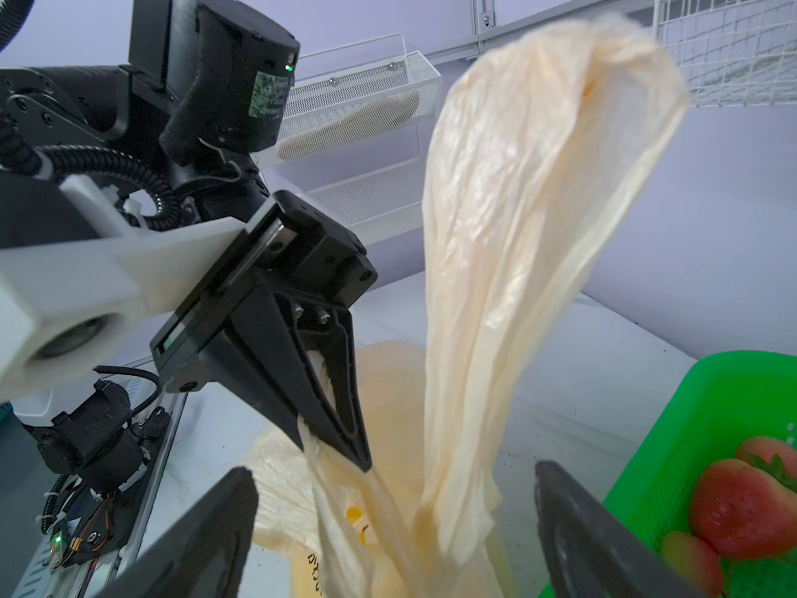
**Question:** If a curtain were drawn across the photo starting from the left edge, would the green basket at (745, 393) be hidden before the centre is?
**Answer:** no

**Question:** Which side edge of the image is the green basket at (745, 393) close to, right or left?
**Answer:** right

